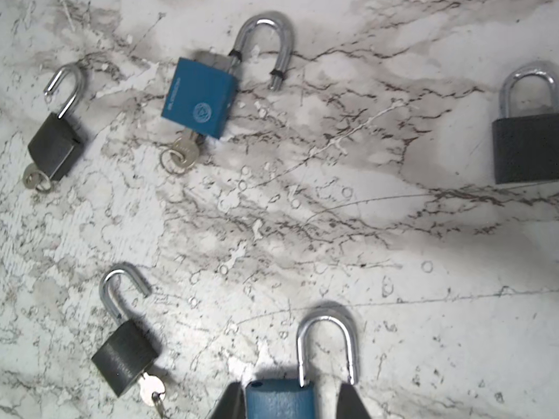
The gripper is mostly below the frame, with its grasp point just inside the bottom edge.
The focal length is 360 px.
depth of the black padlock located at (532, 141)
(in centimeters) 16.2
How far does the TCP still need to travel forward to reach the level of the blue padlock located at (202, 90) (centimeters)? 14.2
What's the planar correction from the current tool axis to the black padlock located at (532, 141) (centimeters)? right 11.0 / up 3.6
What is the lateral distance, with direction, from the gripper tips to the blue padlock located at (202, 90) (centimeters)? left 4.7
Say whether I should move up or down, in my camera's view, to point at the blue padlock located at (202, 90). up
